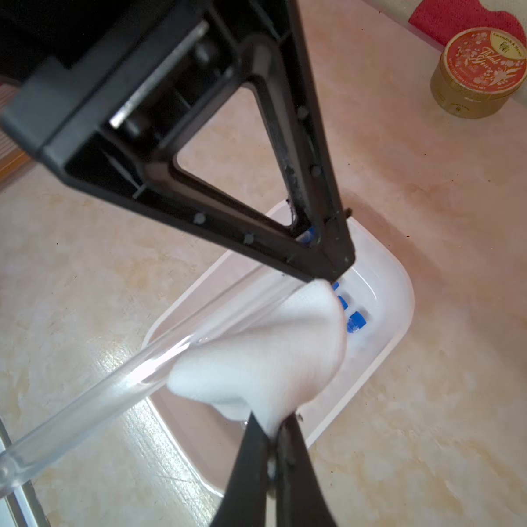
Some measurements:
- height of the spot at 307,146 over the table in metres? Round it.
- About 0.27 m
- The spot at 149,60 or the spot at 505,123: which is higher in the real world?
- The spot at 149,60
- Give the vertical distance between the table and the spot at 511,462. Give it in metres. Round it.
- About 0.00 m
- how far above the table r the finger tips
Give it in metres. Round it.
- About 0.23 m
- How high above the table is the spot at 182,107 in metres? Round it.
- About 0.29 m
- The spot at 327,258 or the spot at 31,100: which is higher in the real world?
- The spot at 31,100
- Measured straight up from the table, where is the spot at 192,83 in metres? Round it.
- About 0.29 m
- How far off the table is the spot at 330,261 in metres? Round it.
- About 0.24 m
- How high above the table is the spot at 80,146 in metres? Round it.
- About 0.29 m
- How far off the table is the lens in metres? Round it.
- About 0.34 m
